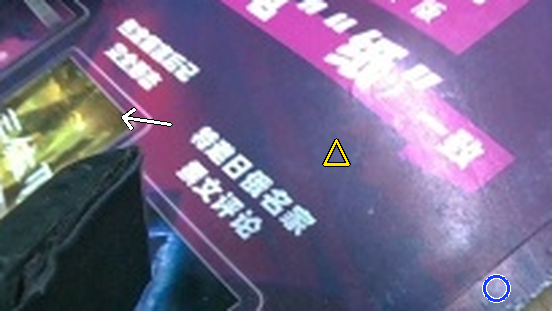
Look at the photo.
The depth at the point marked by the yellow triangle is 3.9 in.
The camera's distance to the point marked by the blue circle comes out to 3.2 in.
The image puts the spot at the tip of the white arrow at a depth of 5.5 in.
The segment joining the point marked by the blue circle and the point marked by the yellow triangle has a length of 1.3 in.
